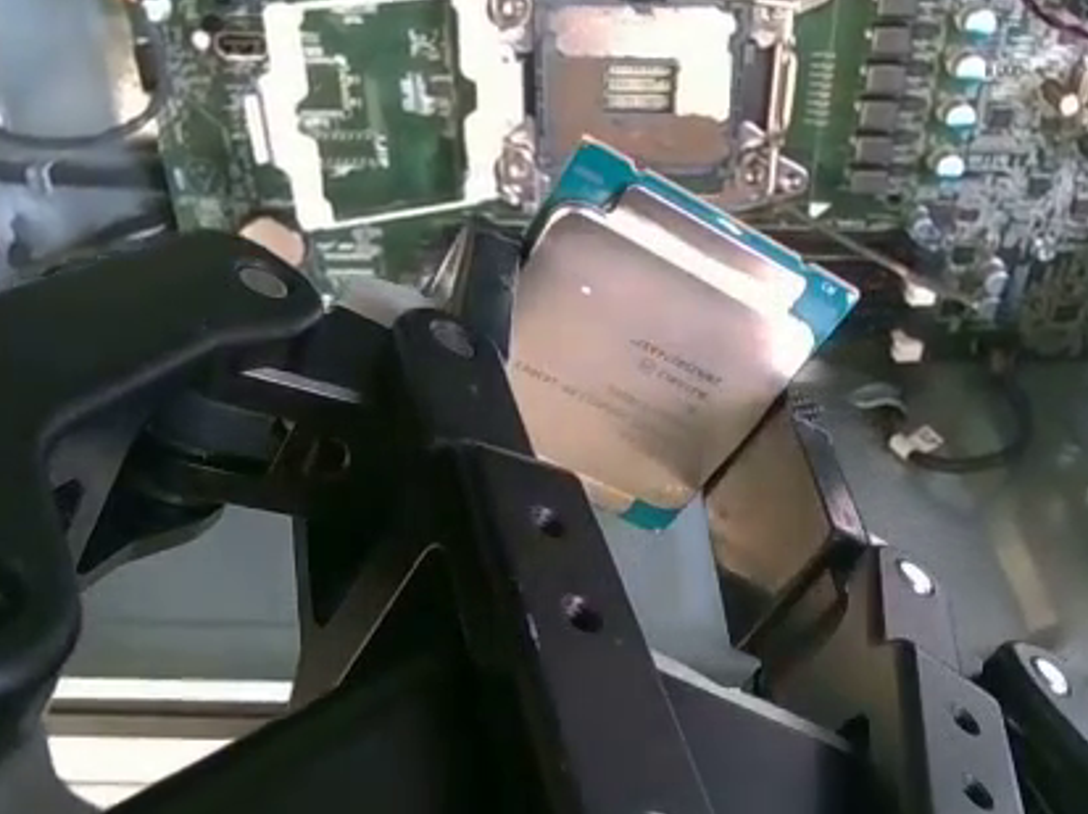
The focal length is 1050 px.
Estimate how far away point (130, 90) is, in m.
0.316
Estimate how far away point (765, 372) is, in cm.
14.8
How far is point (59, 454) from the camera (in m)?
0.076
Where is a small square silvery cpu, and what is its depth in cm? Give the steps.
Location: (665, 325)
Endpoints: (523, 274), (760, 417)
Apparent size = sqrt((760 - 523)**2 + (417 - 274)**2) = 277 px
Real size ~ 4.0 cm
Distance from the camera = focal length * real size / apparent size = 1050 * 4.0 / 277 = 15.2 cm
